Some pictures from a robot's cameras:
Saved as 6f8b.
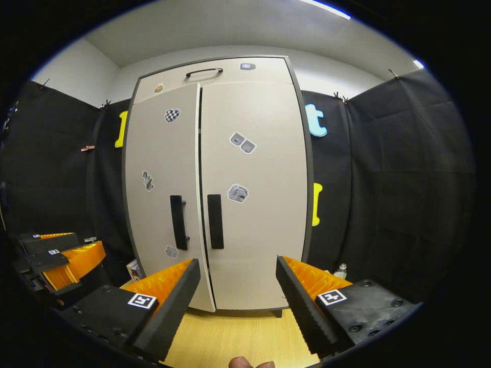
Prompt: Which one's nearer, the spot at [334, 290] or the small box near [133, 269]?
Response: spot at [334, 290]

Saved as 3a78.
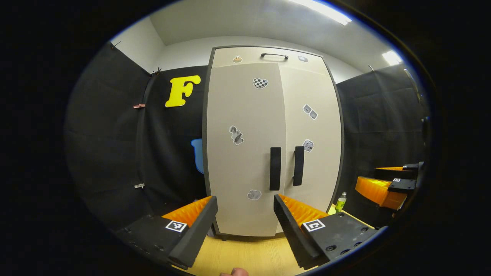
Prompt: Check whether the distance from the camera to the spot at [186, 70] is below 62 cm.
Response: No.

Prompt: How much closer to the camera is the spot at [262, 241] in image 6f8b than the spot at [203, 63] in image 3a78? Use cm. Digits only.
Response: 53.6

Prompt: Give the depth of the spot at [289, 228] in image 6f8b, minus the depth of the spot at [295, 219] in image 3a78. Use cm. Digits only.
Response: 31.6

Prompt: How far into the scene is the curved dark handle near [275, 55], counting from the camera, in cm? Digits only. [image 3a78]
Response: 42.3

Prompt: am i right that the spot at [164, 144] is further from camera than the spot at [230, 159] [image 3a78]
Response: Yes.

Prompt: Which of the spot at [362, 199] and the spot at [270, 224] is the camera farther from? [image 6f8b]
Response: spot at [362, 199]

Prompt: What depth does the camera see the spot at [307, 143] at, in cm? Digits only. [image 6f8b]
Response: 39.2

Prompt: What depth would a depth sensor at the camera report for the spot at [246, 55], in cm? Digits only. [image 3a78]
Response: 42.1

